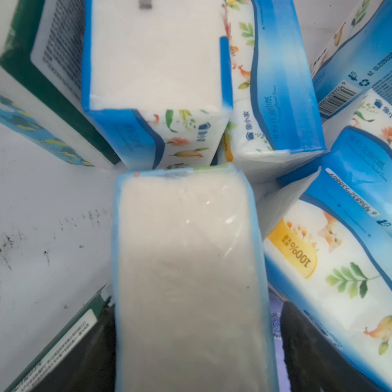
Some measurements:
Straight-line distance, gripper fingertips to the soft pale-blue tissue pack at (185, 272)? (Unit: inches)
1.3
